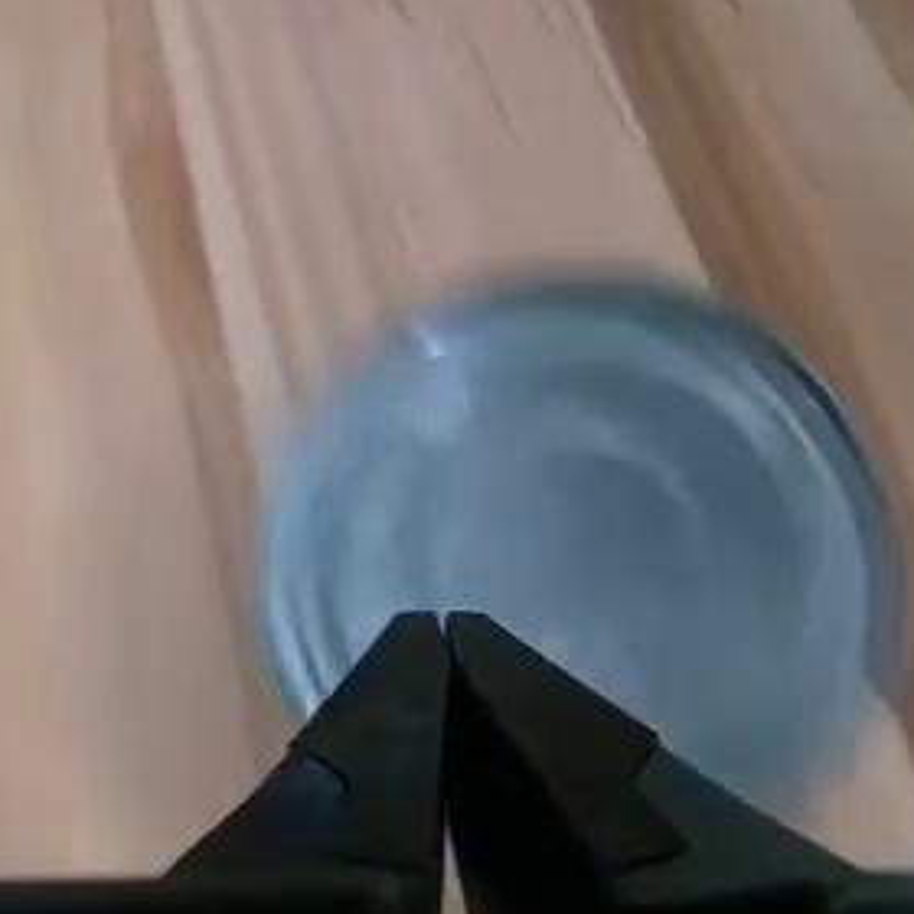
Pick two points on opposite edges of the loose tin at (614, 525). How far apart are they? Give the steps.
Actual size ~ 10.3 cm
Endpoints: (281, 455), (898, 585)
Size in pixels = sqrt((898 - 281)**2 + (585 - 455)**2) = 631 px
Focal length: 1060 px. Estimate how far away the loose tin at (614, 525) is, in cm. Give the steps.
Distance = focal length * actual size / size in pixels = 1060 * 10.3 / 631 = 17.3 cm
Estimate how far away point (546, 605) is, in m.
0.170
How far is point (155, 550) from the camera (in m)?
0.192
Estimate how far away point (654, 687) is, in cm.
16.3
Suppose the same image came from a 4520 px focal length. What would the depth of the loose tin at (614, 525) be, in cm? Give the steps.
Distance = focal length * actual size / size in pixels = 4520 * 10.3 / 631 = 73.8 cm
